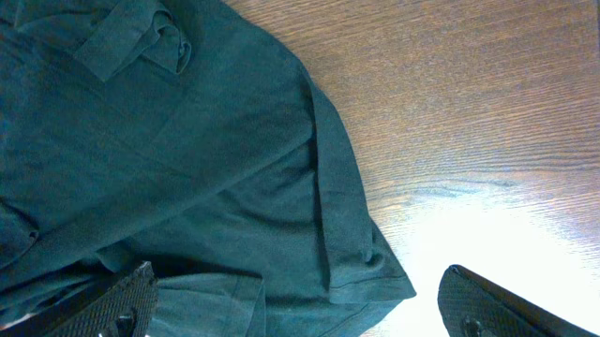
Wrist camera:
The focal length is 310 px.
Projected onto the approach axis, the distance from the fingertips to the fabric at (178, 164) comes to 22.2 cm.
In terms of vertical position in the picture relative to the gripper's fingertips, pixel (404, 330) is further down.
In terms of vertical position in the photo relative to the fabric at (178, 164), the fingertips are further down.
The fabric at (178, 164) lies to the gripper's left.
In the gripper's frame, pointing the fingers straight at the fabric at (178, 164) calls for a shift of 12.8 cm left and 6.0 cm down.
